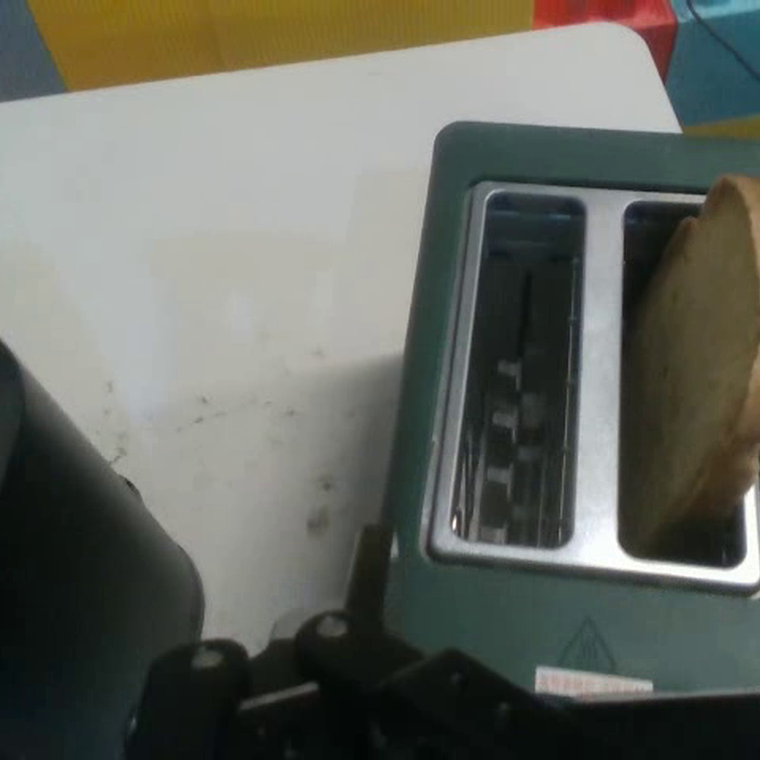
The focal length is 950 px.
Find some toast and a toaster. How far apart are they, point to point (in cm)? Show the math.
Toast: at (725, 349), depth ≈ 27.4 cm
Toaster: at (448, 317), depth ≈ 31.8 cm
Gap across the image ≈ 7.9 cm
Depth gap = 31.8 − 27.4 = 4.4 cm
Total distance = √(gap across the image² + depth gap²) = √(7.9² + 4.4²) = 9.0 cm
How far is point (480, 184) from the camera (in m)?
0.34
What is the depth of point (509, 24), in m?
0.93
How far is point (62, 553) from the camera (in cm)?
29.2
